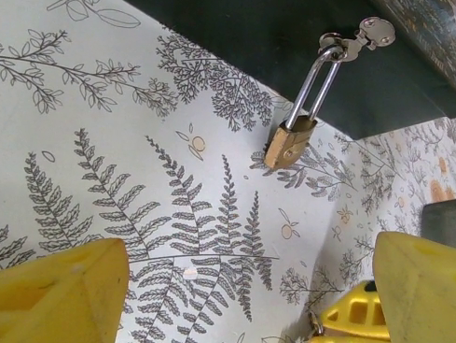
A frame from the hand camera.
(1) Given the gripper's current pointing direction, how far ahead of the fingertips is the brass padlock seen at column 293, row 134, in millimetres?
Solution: Estimated 98 mm.
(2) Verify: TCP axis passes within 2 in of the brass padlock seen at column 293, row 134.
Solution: Yes.
